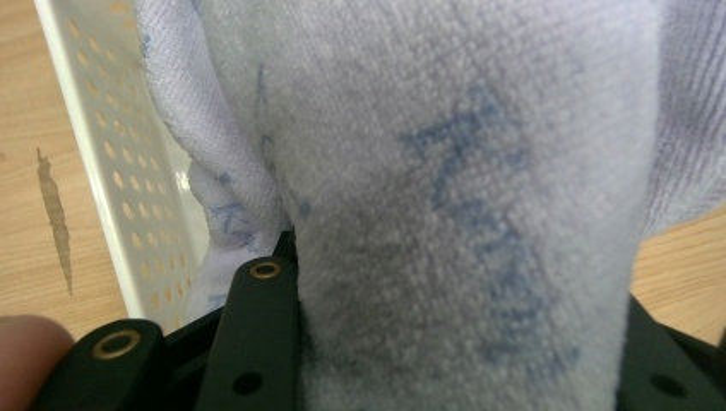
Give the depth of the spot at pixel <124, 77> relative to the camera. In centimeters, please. 21.1
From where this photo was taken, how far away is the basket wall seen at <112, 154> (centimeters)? 17.9
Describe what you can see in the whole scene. A pale grey-lavender cloth with faded blue markings is bunched up between black gripper jaws, filling much of the view. Behind it is a white plastic basket with holes in its side, resting on a light wood-grain surface with a dark streak on the left. A blurry fingertip shows at the lower left edge.
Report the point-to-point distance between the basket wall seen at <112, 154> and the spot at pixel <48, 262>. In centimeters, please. 11.1
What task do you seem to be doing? Picking up or placing a cloth at a basket
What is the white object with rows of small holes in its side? A plastic basket
